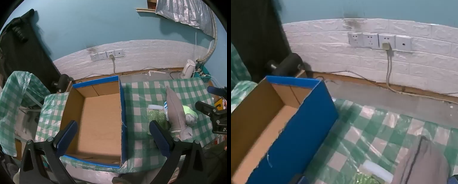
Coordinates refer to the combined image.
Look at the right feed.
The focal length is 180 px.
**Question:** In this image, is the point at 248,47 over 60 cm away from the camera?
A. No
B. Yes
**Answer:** B. Yes

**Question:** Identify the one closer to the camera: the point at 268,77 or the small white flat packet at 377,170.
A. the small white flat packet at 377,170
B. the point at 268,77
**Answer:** A. the small white flat packet at 377,170

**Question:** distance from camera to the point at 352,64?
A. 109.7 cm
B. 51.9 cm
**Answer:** A. 109.7 cm

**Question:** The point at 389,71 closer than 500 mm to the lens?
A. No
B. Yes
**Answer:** A. No

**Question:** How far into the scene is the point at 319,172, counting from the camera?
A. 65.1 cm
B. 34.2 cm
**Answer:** B. 34.2 cm

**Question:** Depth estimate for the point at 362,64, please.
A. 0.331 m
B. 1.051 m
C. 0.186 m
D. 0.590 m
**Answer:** B. 1.051 m

